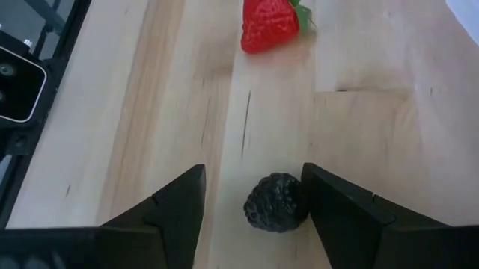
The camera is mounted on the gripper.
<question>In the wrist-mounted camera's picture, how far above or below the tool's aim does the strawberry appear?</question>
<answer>up: 2.5 inches</answer>
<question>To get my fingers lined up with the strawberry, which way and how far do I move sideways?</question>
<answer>right: 0.2 inches</answer>
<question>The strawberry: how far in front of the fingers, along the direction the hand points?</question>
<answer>about 1.5 inches</answer>
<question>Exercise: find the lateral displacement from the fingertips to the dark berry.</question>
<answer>right: 0.2 inches</answer>
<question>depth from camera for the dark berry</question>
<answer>about 3.8 inches</answer>
